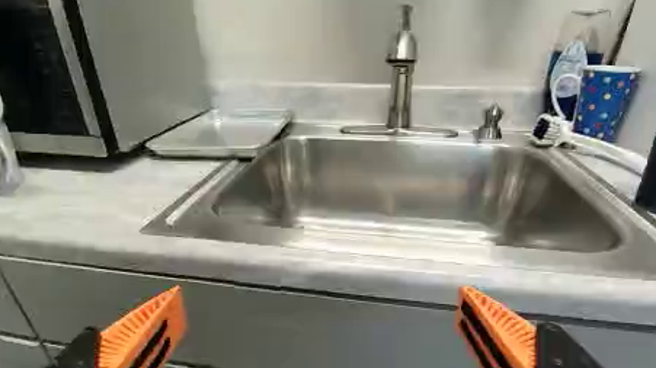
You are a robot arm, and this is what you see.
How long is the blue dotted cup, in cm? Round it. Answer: 13 centimeters
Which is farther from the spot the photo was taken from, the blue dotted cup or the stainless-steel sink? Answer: the blue dotted cup
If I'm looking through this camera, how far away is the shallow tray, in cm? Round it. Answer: 77 centimeters
